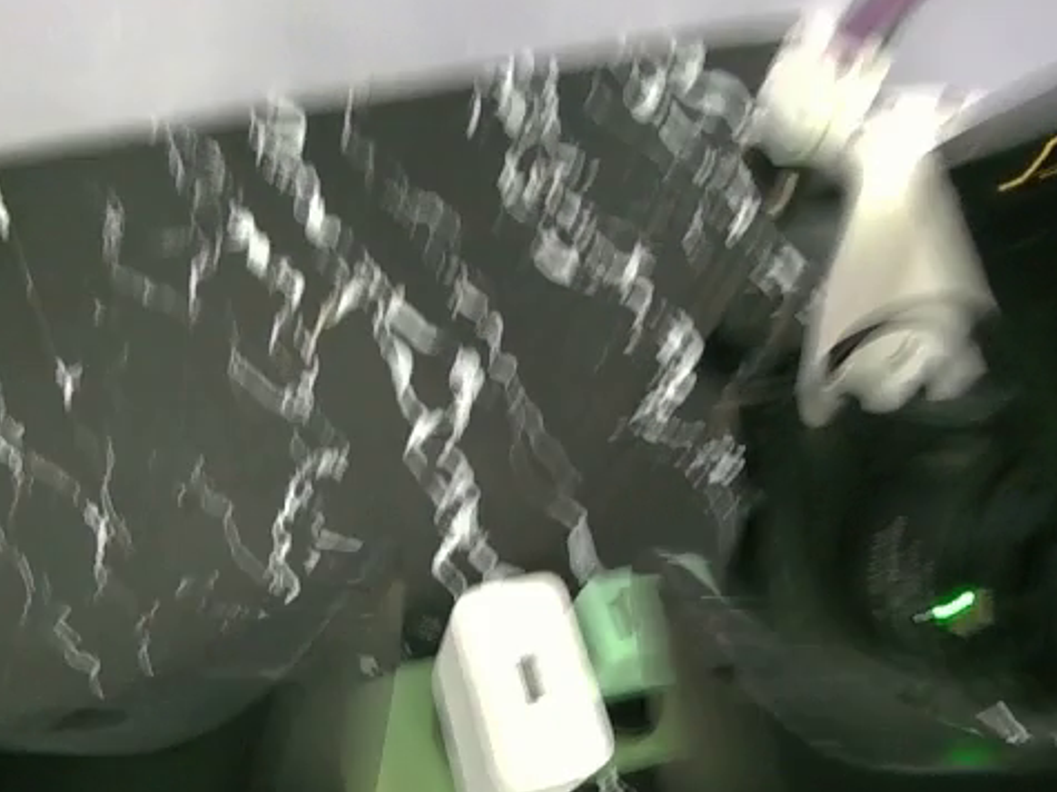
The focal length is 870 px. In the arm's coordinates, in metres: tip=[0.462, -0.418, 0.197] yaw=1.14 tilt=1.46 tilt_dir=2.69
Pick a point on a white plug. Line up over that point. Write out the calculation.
White plug: pixel (528, 733)
Spot straight below the gripper: (414, 781)
Gap right in the image: about 0.021 m
Gap up in the image: about -0.001 m
Image right, in the arm's axes = (cos(yaw), sin(yaw)) = (cos(1.14), sin(1.14)) = (0.418, 0.909)
Image up, in the arm's axes = (-sin(yaw), cos(yaw)) = (-0.909, 0.418)
Move = gap right * image right + gap up * image up = 0.021 * (0.418, 0.909) + (-0.001) * (-0.909, 0.418) = (0.010, 0.019) m
Target = tip + move = (0.462, -0.418) + (0.010, 0.019) = (0.472, -0.399) m
Length of the move = sqrt(0.010^2 + 0.019^2) = 0.021 m
Already lined up (within 0.02 m)? 0.021 >= 0.02, so no
